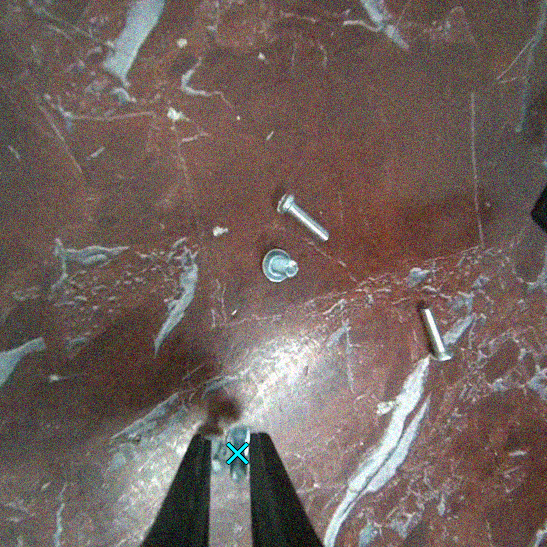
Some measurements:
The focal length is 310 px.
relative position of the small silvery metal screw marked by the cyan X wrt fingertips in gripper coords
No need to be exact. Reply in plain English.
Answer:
3 millimeters to the right, 27 millimeters down and 16 millimeters forward in the gripper frame.
